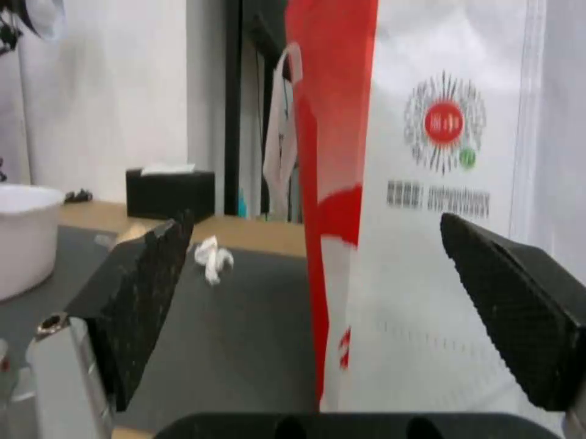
Does the gap between the lens and the red-and-white bag wall at 391,183 exceed 10 centimetres? True or false?
true

Give me the depth of pixel 482,418. Roughly is fine. Don't use digits.
five centimetres

Give the depth of pixel 397,145 relative to the camera. Roughly is fine. Don't use digits.
nineteen centimetres

How much distance separates the camera from pixel 451,138? Roughly is fine. Don't use digits.
eighteen centimetres

Let me check the distance from pixel 482,418 to the red-and-white bag wall at 391,183. Roughly is fine. Don't use digits.
sixteen centimetres

If I'm looking through this camera, how far away is pixel 408,208? Roughly is fine. Don't use digits.
nineteen centimetres

